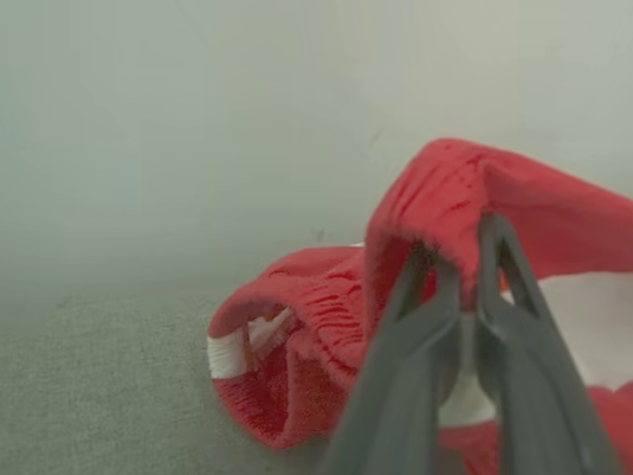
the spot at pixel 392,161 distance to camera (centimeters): 45
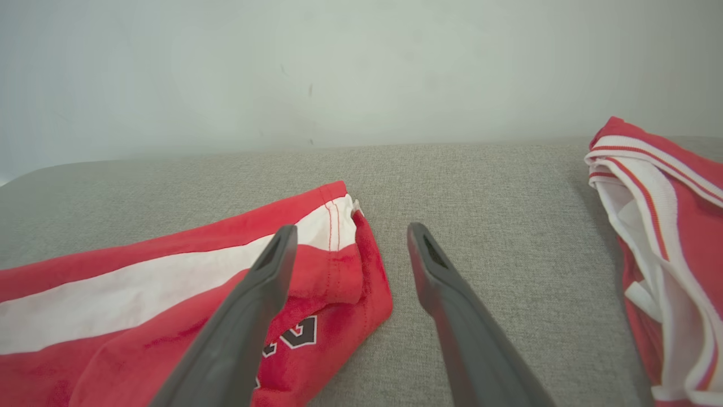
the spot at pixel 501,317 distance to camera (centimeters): 15
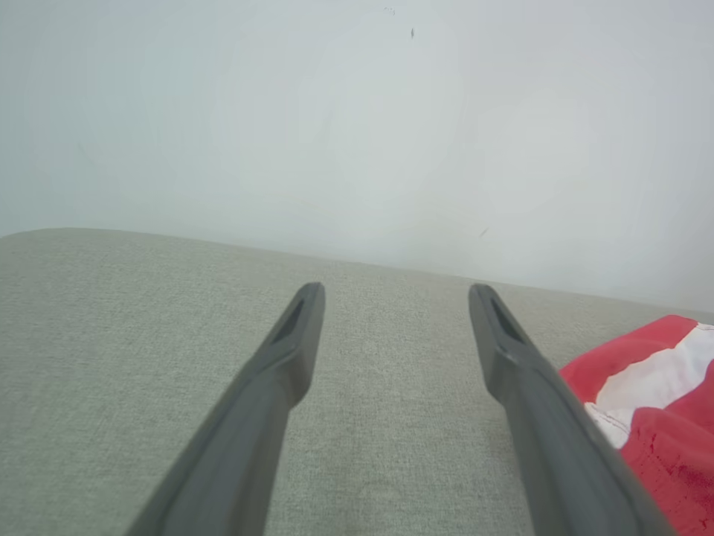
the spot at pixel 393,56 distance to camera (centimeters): 46
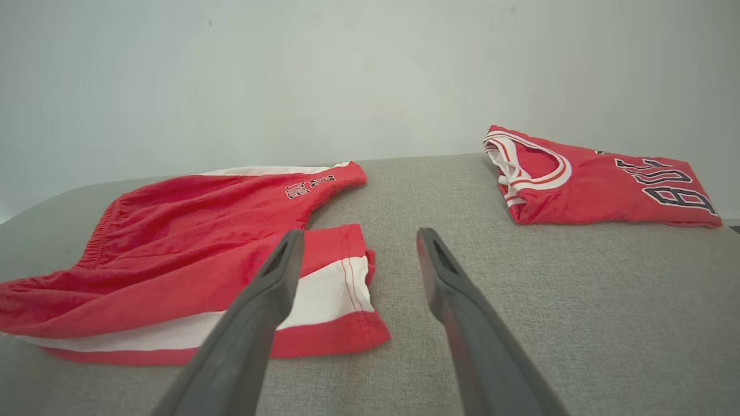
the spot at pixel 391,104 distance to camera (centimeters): 59
